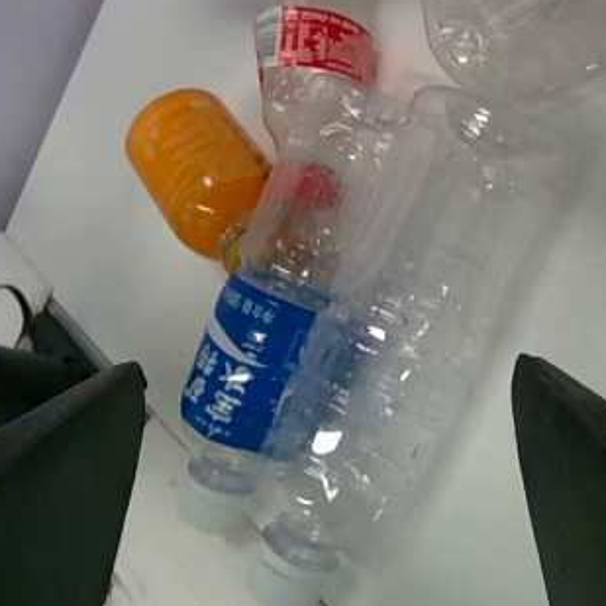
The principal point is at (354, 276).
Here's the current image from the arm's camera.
Report the vector from the camera to the orange bottle as three numbers in cm, with axes x forward, y left, z up.
=> [38.7, 7.7, 5.4]
Identify the red-white label and give its position relative to the camera as x, y, z in cm, using the axes x forward, y left, z up.
=> [36.8, 2.7, 11.4]
